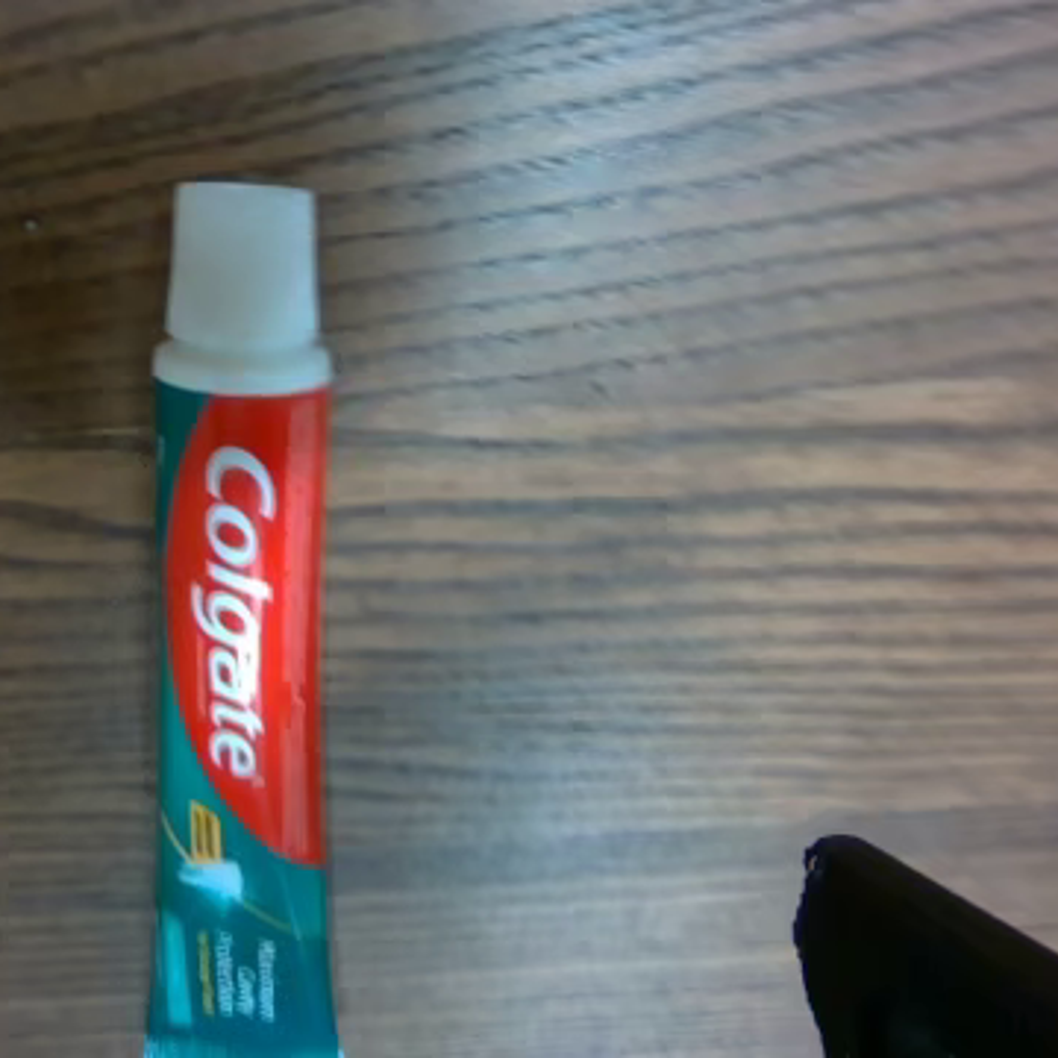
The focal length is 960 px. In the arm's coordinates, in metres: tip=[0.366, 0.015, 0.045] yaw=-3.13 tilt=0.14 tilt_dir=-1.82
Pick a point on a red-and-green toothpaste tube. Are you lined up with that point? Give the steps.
Red-and-green toothpaste tube: at (245, 365)
Spot straight below the gripper: (374, 644)
Offset right in the image ≈ -0.015 m
Offset up in the image ≈ 0.045 m
Image right, in the arm's axes = (cos(yaw), sin(yaw)) = (cos(-3.13), sin(-3.13)) = (-1.000, -0.012)
Image up, in the arm's axes = (-sin(yaw), cos(yaw)) = (0.012, -1.000)
Move = offset right × image right + offset up × image up = -0.015 × (-1.000, -0.012) + 0.045 × (0.012, -1.000) = (0.016, -0.045) m
Target = tip + move = (0.366, 0.015) + (0.016, -0.045) = (0.382, -0.030) m
Length of the move = √(0.016² + (-0.045)²) = 0.048 m
Lined up (within 0.02 m)? 0.048 ≥ 0.02, so no
